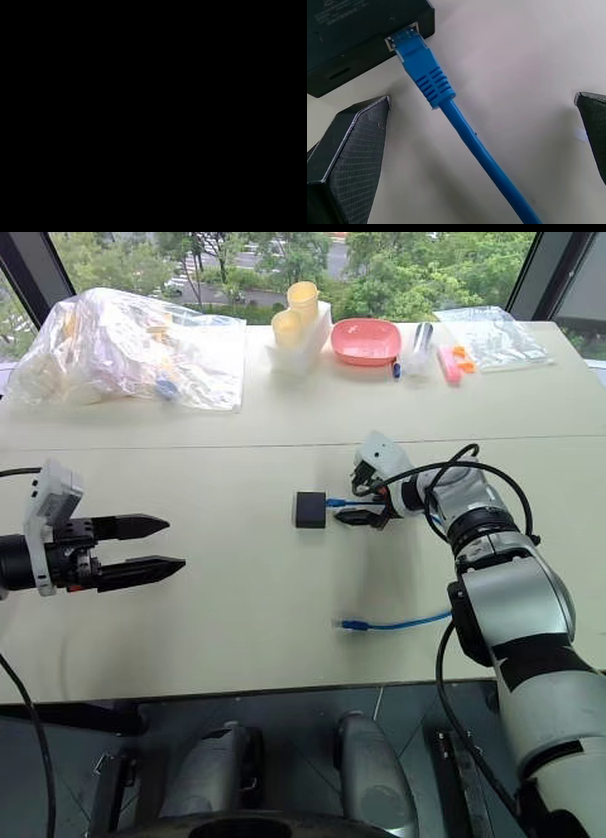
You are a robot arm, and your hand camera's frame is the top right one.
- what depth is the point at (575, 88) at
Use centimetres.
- 10.9 cm
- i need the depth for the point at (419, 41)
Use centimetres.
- 9.3 cm
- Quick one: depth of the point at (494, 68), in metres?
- 0.110 m
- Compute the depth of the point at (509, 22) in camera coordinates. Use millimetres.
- 116 mm
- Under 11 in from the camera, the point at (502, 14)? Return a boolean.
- True
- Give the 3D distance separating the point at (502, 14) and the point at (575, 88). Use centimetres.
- 4.4 cm
